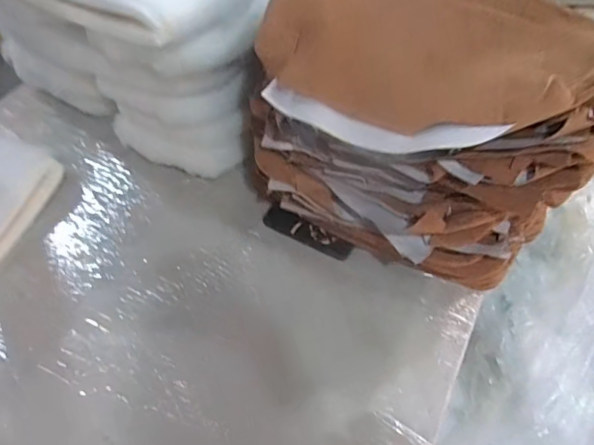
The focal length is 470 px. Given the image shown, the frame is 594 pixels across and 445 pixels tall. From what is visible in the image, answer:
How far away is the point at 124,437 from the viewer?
616 millimetres

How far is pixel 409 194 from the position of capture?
673 mm

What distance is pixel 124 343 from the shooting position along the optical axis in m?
0.698

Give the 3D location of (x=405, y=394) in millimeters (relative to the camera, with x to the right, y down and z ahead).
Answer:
(162, 256, 650)

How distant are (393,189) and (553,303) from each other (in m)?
0.465

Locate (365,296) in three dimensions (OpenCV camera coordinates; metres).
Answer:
(0.110, 0.121, 0.725)

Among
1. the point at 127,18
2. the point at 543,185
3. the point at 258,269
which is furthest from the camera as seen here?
the point at 258,269

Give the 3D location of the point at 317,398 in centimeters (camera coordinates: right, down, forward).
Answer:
(3.0, 25.9, 64.8)

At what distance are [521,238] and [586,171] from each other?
0.497 ft

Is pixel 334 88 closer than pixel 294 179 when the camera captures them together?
Yes

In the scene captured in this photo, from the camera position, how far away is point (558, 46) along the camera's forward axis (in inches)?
24.18

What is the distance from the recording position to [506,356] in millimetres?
874

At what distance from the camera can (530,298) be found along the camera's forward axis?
2.951 ft

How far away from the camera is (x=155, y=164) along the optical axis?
2.976 ft

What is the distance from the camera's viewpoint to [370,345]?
2.240 feet

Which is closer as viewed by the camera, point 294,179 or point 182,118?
point 294,179

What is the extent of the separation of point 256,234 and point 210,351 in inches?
8.56

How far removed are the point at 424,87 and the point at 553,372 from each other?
2.032ft

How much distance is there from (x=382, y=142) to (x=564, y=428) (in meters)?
0.760

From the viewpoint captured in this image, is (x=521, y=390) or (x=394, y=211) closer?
(x=394, y=211)

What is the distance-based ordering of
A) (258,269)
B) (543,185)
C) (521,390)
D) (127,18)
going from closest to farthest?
(543,185) < (127,18) < (258,269) < (521,390)

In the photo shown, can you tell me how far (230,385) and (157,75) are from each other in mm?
464

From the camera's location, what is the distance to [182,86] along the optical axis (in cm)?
75.3
